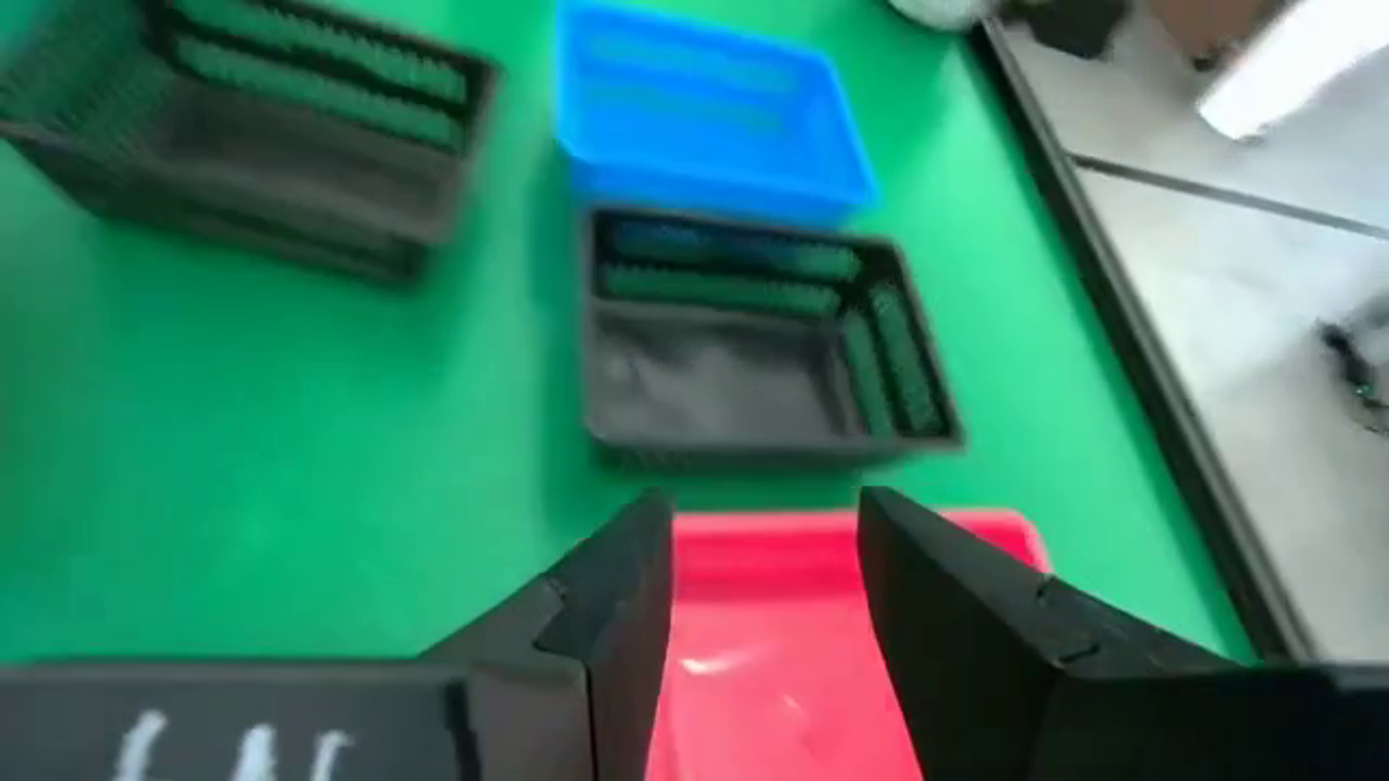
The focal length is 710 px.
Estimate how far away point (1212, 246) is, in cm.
226.9
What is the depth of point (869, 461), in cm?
29.3
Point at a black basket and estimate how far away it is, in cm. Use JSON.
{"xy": [760, 354], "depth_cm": 32.9}
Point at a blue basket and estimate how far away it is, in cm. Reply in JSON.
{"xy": [706, 120], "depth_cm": 39.6}
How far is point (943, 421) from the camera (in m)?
0.282
